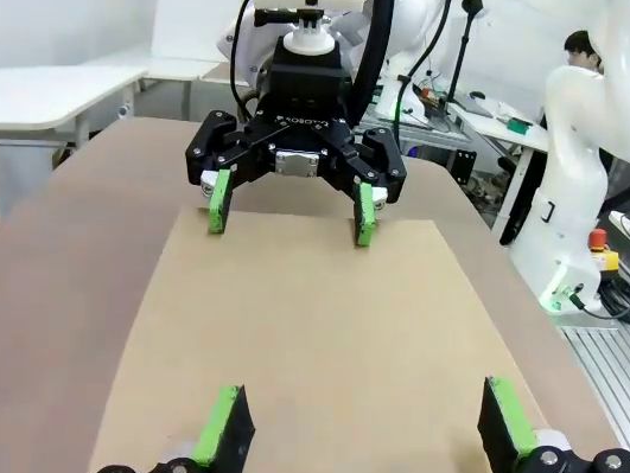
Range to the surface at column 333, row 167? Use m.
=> About 0.308 metres
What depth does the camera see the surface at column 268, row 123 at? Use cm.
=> About 31.1 centimetres
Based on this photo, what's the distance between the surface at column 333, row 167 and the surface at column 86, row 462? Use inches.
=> About 10.0 inches
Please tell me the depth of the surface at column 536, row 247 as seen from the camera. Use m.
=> About 0.630 metres
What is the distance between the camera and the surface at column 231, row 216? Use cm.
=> About 28.9 centimetres
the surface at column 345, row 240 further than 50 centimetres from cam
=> No
